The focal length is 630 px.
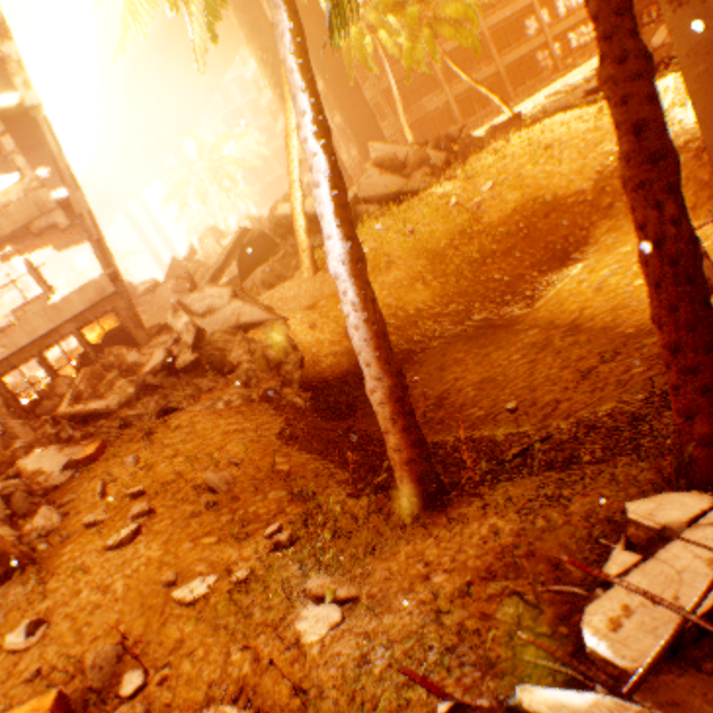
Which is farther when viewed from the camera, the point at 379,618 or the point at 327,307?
the point at 327,307

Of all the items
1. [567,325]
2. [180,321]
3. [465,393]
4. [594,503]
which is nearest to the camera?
[594,503]

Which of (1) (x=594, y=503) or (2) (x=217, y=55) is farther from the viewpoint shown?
(2) (x=217, y=55)

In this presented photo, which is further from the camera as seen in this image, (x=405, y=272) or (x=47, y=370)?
(x=47, y=370)

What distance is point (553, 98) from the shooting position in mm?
39055

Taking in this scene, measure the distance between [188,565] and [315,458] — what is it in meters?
3.41

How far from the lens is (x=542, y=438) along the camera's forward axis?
892cm

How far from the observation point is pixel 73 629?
6.86 m

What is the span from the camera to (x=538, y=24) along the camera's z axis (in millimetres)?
52316

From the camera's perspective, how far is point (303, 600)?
18.0 feet

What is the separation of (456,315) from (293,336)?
14.1 ft

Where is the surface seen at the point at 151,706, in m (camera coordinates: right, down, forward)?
(-1.81, 3.11, 5.21)

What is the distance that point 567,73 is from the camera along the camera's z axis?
4768cm

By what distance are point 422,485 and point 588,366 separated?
5.33m

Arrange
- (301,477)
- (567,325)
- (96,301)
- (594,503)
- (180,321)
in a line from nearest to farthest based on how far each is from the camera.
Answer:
(594,503)
(301,477)
(567,325)
(180,321)
(96,301)

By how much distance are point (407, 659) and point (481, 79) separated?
5280 cm

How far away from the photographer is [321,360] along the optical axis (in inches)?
608

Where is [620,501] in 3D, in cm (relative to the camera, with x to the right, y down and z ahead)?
(228, 128, 543)

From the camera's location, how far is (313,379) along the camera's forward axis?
14.8 m

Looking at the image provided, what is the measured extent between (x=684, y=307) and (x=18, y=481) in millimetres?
11969

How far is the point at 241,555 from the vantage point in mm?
7146

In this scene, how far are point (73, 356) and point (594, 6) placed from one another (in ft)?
103

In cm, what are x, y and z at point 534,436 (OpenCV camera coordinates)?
(257, 121, 911)
